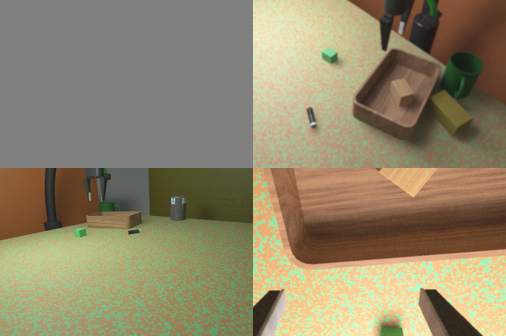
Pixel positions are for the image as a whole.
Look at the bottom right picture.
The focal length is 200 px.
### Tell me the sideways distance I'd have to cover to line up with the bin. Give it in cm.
Right 2.0 cm.

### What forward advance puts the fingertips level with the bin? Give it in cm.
11.5 cm.

